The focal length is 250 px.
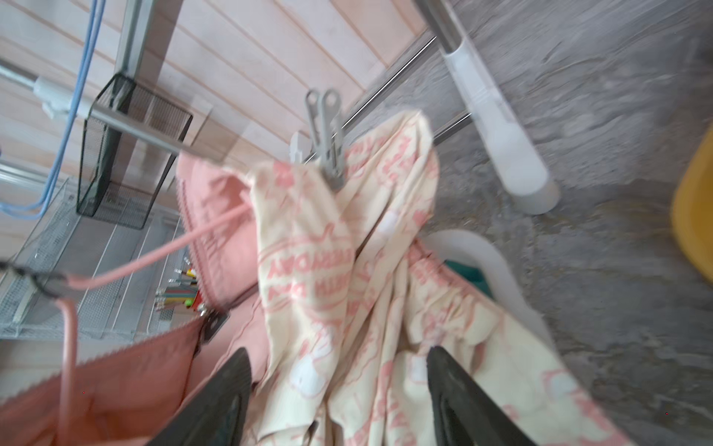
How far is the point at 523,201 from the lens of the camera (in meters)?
0.217

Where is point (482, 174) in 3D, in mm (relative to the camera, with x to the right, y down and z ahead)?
(160, -48, 284)

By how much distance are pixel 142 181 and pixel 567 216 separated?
0.905 meters

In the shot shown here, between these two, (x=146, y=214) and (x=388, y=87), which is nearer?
(x=388, y=87)

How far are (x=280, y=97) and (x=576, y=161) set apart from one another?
1.737 ft

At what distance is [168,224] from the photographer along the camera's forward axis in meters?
0.775

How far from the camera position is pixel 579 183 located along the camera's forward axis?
218mm

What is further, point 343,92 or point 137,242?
point 137,242

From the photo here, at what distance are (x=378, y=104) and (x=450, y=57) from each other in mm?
176

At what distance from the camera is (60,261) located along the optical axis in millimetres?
582

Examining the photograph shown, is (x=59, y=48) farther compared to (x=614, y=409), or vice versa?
(x=59, y=48)

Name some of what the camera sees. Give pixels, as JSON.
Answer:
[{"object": "grey clothespin", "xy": [326, 139]}]

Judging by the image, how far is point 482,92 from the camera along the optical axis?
264 millimetres

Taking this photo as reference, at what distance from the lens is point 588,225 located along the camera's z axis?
0.673 feet

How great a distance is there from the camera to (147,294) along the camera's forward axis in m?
0.658

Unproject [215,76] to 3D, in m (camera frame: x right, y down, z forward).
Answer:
(-0.263, -0.279, 0.518)

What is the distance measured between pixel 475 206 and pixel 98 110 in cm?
49.6

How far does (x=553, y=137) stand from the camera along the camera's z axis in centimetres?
24.2
